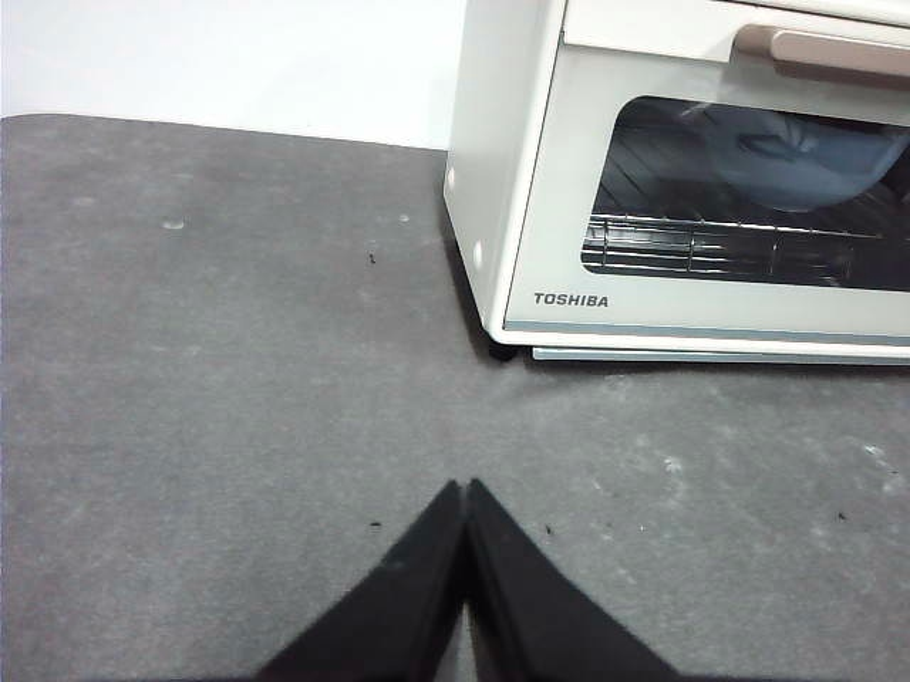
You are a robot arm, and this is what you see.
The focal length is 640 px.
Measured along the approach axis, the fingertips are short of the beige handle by 17.2 centimeters.
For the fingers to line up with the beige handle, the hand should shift 13.7 centimeters to the right.
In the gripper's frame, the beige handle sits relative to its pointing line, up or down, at 8.7 centimeters up.
